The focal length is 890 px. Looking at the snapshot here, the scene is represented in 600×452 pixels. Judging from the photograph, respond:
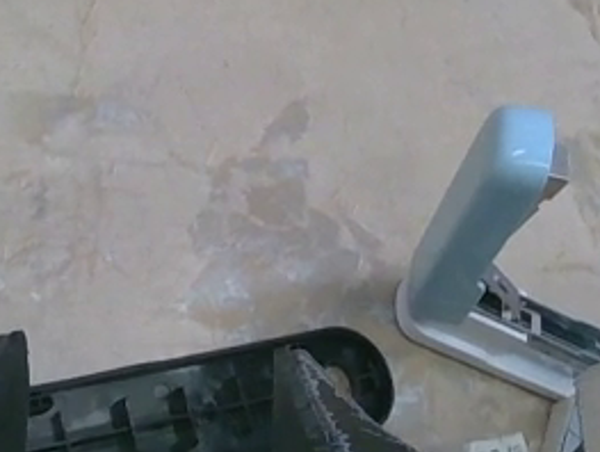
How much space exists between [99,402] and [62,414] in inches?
0.49

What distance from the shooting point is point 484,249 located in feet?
0.967

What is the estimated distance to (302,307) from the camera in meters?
0.335

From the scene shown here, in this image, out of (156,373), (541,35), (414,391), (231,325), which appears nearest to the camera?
(156,373)

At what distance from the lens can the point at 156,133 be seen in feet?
1.091

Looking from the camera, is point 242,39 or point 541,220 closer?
point 242,39

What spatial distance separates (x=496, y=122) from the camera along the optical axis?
27.3cm

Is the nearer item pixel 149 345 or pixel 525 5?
pixel 149 345

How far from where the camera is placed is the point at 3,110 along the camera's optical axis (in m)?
0.302

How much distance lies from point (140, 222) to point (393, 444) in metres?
0.223

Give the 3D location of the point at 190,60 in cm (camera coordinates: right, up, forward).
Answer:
(-4.5, 6.7, 35.6)

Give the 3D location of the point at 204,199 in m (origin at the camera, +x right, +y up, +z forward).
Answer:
(-0.036, 0.010, 0.331)

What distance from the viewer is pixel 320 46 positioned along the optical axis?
400mm

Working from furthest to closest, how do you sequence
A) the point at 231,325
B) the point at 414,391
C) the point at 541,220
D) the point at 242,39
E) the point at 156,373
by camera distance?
1. the point at 541,220
2. the point at 242,39
3. the point at 414,391
4. the point at 231,325
5. the point at 156,373

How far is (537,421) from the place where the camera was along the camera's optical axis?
0.374 meters

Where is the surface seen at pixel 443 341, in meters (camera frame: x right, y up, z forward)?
(0.055, -0.045, 0.352)

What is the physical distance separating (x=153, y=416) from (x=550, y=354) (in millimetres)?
170

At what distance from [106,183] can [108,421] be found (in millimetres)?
85

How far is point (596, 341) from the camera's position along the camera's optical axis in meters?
0.376

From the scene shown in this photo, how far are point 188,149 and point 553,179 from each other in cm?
13.6

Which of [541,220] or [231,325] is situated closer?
[231,325]

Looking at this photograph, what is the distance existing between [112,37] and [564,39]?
27.2cm

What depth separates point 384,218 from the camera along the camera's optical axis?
376 millimetres
